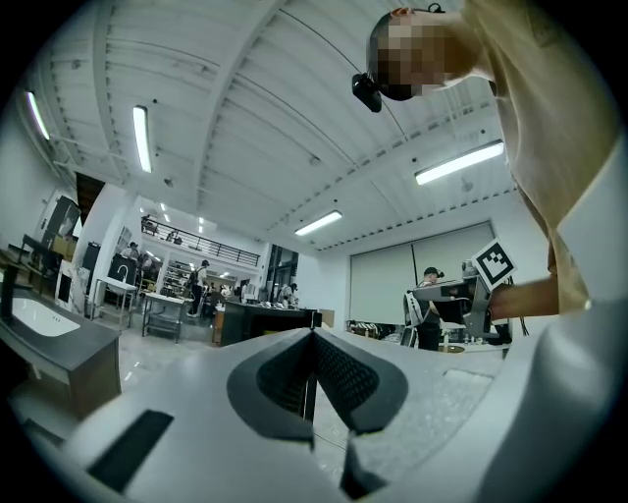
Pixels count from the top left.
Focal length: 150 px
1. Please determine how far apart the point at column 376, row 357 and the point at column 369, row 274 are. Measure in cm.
approx 422.3 centimetres
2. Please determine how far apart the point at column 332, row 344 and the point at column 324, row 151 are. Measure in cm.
approx 222.4 centimetres
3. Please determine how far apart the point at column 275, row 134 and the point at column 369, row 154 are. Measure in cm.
approx 126.7 centimetres
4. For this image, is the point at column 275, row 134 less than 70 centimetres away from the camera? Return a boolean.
False
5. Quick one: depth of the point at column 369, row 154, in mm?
Around 1723 millimetres.
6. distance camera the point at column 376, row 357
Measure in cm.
It's 6.3 centimetres away.
